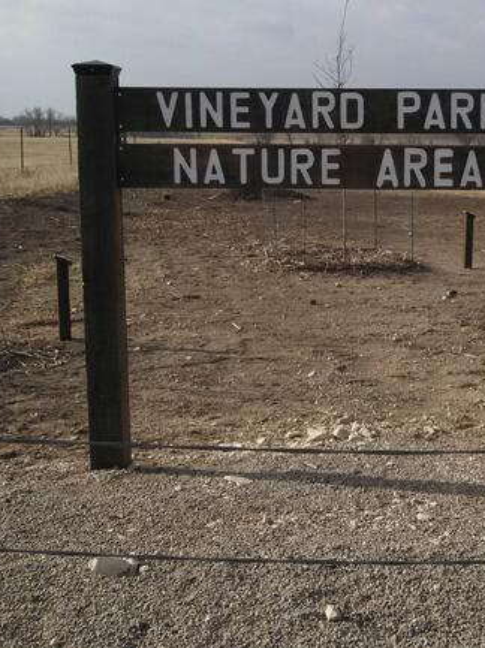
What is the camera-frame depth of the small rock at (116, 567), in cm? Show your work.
Opposite edges: (87, 566), (139, 566)
Physical size parallel to the image plane ≈ 22.2 cm
Size in pixels = 139 - 87 = 52 px
Focal length ≈ 990 px
Distance = focal length × physical size / size in pixels = 990 × 22.2 / 52 = 422.7 cm
